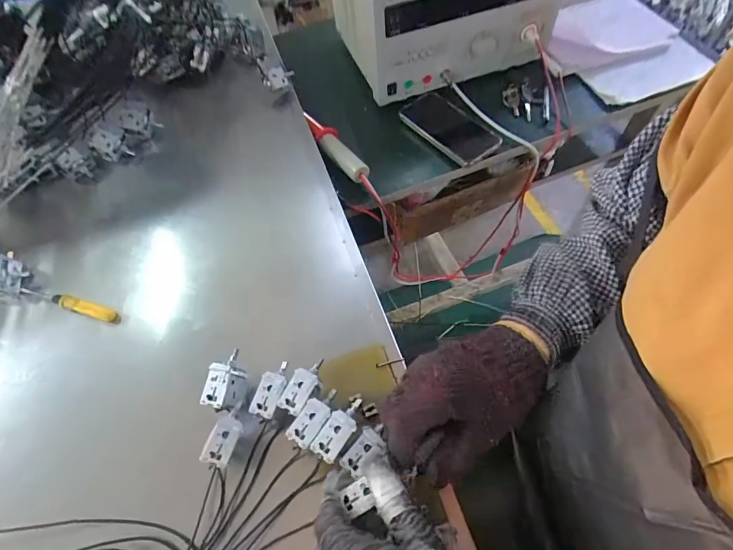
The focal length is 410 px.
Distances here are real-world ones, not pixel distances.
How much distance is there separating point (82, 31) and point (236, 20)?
25.8 centimetres

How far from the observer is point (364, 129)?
0.725m

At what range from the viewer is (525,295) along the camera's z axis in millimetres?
372

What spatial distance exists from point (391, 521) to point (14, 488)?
19.16 inches

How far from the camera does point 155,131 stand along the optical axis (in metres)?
0.638

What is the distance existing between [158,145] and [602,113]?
2.351 feet

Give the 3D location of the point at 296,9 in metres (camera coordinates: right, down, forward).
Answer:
(-0.305, -1.154, 1.790)

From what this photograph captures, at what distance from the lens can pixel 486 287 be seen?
1194 mm

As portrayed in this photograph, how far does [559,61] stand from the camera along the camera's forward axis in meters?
0.685

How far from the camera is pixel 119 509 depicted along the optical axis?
0.540m

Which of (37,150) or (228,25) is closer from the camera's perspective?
(37,150)

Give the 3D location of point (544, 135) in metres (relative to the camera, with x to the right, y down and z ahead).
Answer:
(0.289, -0.226, 0.668)

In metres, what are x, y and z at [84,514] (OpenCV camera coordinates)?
(-0.352, 0.299, 0.514)

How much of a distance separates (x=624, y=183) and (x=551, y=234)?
1.160 m

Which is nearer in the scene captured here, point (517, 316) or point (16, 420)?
point (517, 316)

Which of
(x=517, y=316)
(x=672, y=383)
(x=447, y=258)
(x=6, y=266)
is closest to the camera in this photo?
(x=672, y=383)

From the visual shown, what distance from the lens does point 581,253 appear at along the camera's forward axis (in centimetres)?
36.0

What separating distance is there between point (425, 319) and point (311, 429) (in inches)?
34.11

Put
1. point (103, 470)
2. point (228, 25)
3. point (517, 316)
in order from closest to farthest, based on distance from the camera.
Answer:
1. point (517, 316)
2. point (103, 470)
3. point (228, 25)

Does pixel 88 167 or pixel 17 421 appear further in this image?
pixel 88 167

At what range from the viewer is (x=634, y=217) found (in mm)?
346

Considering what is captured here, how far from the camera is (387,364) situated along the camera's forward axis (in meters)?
0.437

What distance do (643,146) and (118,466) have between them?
0.716 metres
